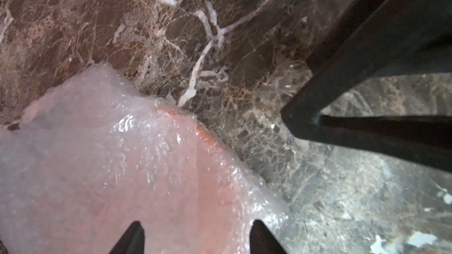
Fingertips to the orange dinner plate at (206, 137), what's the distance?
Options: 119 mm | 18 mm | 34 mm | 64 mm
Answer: 64 mm
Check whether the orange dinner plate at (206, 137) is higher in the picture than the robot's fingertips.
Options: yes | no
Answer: yes
